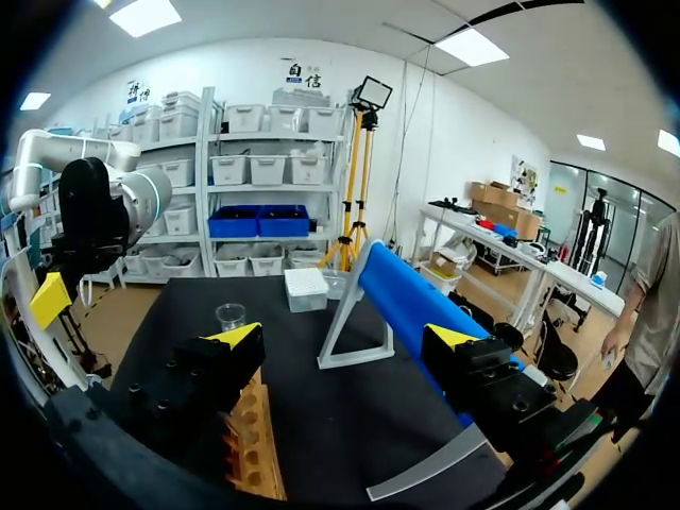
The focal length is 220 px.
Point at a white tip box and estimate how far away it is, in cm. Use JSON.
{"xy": [305, 288], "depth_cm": 57.1}
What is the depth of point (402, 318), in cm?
23.0
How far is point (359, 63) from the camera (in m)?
1.874
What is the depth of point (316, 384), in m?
0.364
